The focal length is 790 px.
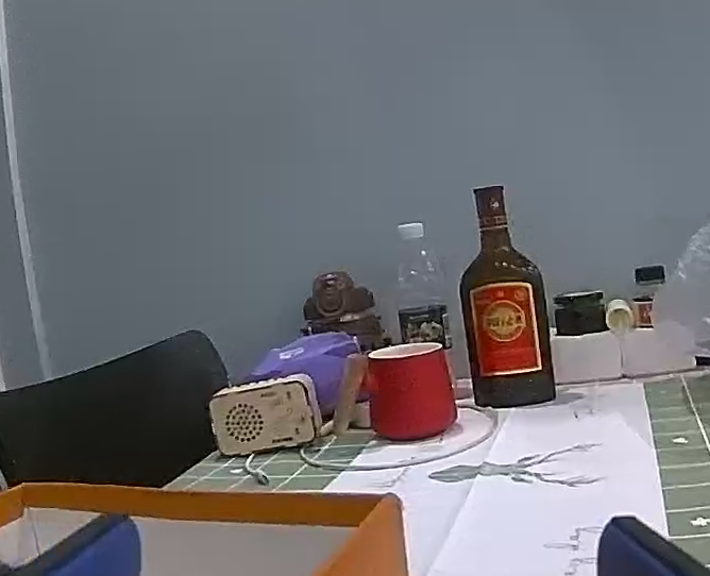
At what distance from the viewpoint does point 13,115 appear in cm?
125.2

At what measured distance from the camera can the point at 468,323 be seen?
2.961ft

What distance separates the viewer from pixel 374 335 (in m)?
1.042

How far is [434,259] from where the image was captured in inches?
39.35

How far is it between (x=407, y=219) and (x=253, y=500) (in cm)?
77.8

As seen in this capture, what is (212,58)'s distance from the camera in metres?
1.137

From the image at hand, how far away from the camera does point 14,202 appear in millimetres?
1258

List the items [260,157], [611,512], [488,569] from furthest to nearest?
[260,157]
[611,512]
[488,569]

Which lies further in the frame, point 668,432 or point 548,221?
point 548,221

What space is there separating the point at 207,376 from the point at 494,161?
46.9cm

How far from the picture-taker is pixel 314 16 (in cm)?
108.8

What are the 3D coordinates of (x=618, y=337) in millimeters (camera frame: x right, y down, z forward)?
(319, 58, 929)

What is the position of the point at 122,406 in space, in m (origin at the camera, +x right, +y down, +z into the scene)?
(-0.255, 0.128, 0.841)

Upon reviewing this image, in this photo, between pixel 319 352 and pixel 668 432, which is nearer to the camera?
pixel 668 432

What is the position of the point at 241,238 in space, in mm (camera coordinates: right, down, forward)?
(-164, -72, 1149)

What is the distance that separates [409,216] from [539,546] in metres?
0.643

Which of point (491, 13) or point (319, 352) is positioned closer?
point (319, 352)

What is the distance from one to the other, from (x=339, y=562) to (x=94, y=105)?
110.8cm

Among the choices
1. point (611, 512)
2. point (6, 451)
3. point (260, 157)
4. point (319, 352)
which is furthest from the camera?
point (260, 157)

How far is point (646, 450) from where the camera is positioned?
2.128ft

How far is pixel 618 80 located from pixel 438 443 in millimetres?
541

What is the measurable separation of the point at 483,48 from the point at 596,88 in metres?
0.161

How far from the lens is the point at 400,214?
108.1 cm
